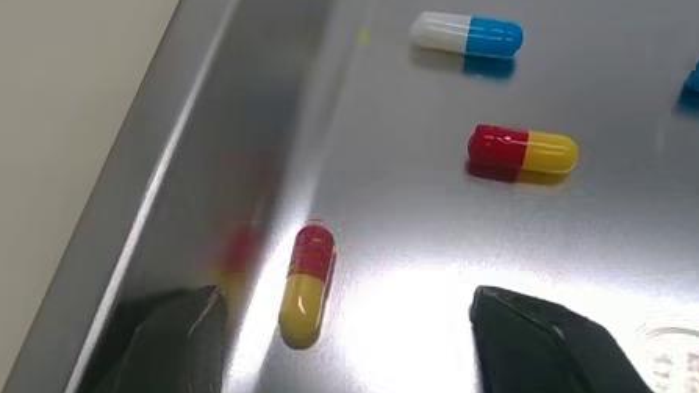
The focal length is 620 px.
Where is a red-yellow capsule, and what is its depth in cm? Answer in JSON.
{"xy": [311, 268], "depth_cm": 10.8}
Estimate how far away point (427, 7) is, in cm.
13.7
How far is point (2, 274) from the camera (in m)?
0.125
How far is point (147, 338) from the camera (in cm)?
8.7
